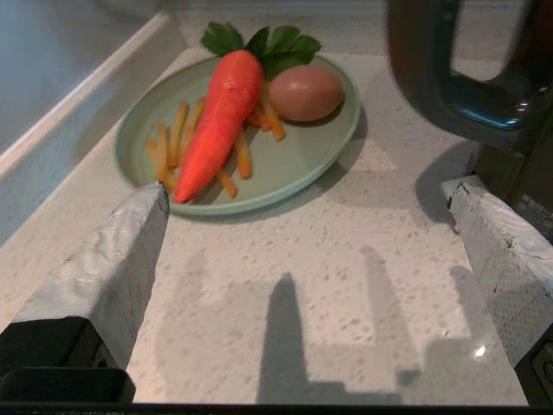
Q1. Estimate the distance between the camera and point (546,365). [cm] Answer in JSON.
A1. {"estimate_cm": 7.7}

Q2. What's the distance to point (301,53) from the camera position (cm)? Answer in JSON.
A2. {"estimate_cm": 34.5}

Q3. Is the distance from the camera to the egg seen at (305,91) greater than the distance to point (474,237)? Answer in JSON.
A3. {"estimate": true}

